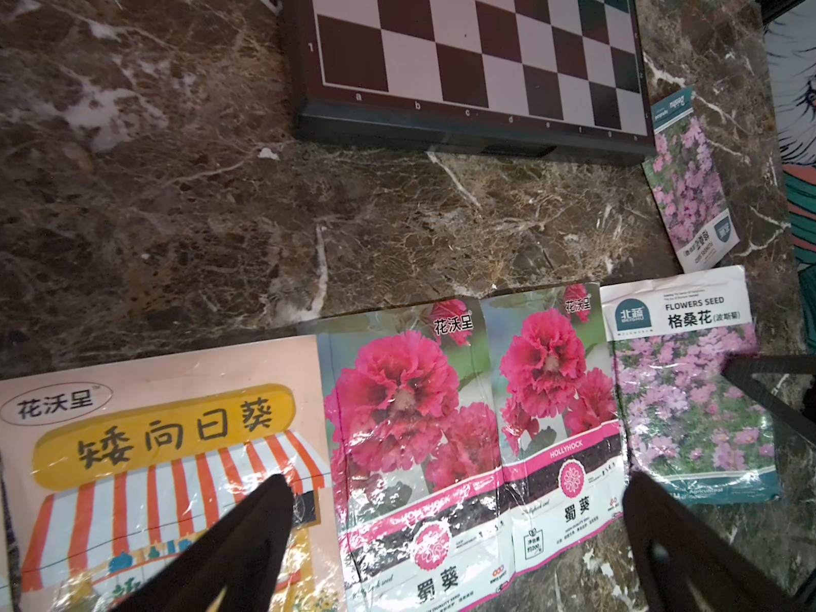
How far forward of the tool tip is the shop packet at (158, 449), along the tool axis? Reply in plain English. Answer: Still 40 mm.
How far left or right of the fingertips is the shop packet at (158, 449)? Reply in plain English. Answer: Just about 126 mm left.
